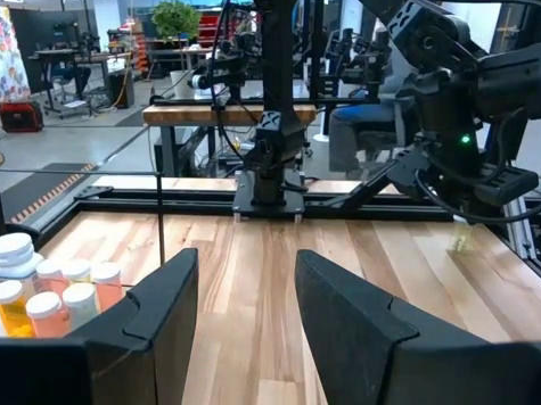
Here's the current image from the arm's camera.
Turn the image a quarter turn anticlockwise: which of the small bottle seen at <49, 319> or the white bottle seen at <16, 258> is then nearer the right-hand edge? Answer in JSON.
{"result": "the small bottle"}
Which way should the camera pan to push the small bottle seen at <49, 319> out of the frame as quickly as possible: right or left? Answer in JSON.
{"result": "right"}
